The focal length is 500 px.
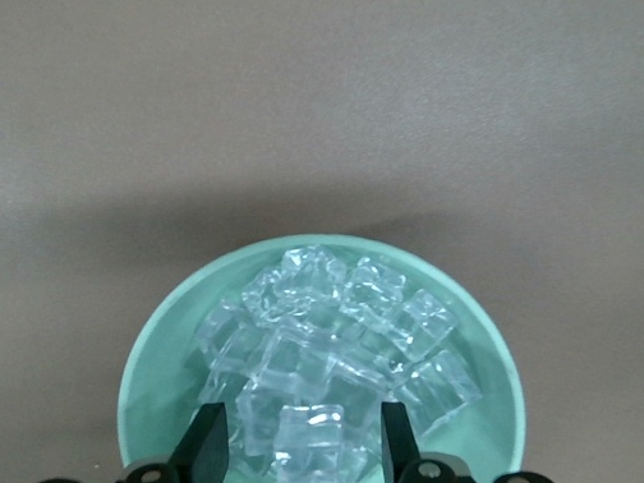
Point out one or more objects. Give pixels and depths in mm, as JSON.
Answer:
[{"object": "green bowl", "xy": [168, 360], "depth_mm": 179}, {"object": "ice", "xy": [307, 447], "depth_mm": 192}]

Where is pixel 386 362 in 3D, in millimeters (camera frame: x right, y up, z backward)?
(25, -46, -188)

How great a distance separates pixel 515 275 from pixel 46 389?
0.214 m

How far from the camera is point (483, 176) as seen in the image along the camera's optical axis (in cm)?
20.0

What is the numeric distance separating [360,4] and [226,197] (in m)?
0.093

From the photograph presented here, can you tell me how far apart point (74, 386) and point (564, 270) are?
0.725 feet

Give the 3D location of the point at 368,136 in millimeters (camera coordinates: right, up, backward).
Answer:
(19, 43, -200)

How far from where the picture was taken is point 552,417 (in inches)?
8.40

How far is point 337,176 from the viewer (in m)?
0.203

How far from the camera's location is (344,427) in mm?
191

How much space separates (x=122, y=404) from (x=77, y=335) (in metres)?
0.070

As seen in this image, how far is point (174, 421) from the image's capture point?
188mm

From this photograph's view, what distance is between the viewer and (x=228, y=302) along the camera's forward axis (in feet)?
0.611

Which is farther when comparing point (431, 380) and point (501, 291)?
point (501, 291)

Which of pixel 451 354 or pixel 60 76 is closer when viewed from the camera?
pixel 451 354

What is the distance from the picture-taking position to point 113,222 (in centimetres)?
21.2

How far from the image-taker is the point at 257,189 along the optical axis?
0.676 ft
